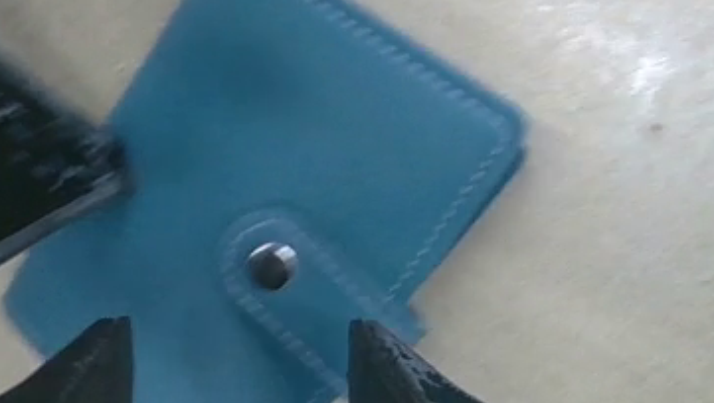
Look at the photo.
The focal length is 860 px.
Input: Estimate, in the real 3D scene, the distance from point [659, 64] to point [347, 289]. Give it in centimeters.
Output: ~7.9 cm
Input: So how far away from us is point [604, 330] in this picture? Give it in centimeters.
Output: ~19.4 cm
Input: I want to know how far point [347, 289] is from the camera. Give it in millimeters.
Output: ~175 mm
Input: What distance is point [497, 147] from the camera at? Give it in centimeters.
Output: ~17.2 cm
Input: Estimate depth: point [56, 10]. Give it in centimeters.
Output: ~19.3 cm
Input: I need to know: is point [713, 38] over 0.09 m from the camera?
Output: yes
